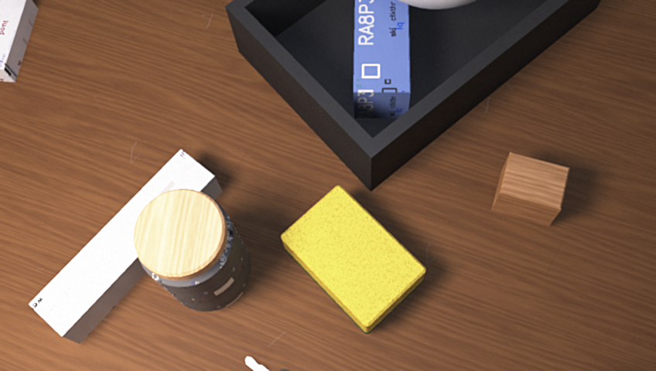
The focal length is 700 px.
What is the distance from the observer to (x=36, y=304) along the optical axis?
57.1 centimetres

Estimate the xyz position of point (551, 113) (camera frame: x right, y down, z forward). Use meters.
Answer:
(0.210, -0.068, 0.655)

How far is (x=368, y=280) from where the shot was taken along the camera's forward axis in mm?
565

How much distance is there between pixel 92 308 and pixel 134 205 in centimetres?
9.2

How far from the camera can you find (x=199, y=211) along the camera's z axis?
20.22 inches

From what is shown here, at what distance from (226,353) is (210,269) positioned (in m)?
0.108

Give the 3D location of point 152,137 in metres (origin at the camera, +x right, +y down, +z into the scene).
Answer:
(-0.168, -0.046, 0.667)

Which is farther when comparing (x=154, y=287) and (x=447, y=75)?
(x=447, y=75)

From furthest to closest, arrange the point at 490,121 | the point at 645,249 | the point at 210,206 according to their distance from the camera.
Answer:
the point at 490,121 > the point at 645,249 > the point at 210,206

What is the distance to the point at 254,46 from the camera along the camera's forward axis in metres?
0.635

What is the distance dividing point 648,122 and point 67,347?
1.832 ft

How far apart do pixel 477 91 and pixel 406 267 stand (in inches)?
7.05

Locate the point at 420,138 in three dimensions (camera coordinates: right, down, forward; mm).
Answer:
(82, -41, 617)

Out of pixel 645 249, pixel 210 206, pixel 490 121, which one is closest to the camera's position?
pixel 210 206

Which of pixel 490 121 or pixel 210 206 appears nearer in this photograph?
pixel 210 206

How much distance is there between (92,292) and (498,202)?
349mm

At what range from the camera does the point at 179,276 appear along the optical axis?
0.498 m

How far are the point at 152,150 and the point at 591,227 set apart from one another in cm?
40.7

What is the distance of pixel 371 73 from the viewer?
61.9cm

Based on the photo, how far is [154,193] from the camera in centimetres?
60.3

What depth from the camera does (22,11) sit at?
701 mm

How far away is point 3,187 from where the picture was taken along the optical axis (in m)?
0.656
